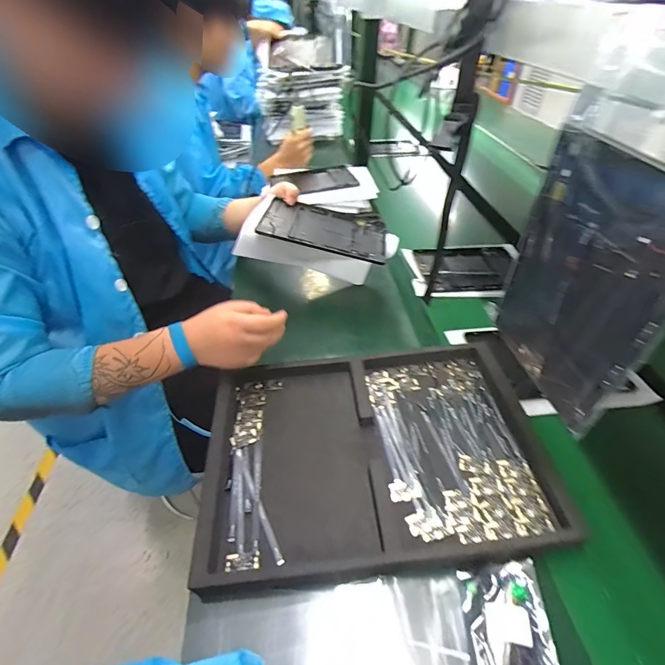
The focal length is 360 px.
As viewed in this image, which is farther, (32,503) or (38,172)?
(32,503)

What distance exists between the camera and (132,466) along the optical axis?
73.2cm

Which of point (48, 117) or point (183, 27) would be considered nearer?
point (48, 117)

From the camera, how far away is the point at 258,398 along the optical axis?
0.564m

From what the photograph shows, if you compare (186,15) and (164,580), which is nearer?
(186,15)

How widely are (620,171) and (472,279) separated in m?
0.581

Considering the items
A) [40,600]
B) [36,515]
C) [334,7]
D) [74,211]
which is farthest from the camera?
[334,7]

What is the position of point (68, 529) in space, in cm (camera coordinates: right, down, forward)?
(-73.2, 54.7, 101.2)

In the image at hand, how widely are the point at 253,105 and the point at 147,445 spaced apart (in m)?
1.640

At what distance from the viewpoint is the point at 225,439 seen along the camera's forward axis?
1.664ft

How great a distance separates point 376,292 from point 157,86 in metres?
0.640

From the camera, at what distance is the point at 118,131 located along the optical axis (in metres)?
0.684

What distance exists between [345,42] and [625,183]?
57.07 inches

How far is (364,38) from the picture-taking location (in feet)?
3.022

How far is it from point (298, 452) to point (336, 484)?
0.066 metres

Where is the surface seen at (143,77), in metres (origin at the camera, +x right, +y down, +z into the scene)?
(-0.387, -0.523, 0.747)

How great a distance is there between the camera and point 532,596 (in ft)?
1.216

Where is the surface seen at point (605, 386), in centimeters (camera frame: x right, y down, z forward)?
(23.1, 4.6, 30.9)

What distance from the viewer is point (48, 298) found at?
0.544m

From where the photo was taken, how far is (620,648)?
35.7cm

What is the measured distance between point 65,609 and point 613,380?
1.307 metres

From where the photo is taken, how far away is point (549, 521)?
1.370 feet

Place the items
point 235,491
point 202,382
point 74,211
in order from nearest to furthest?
point 235,491 → point 74,211 → point 202,382
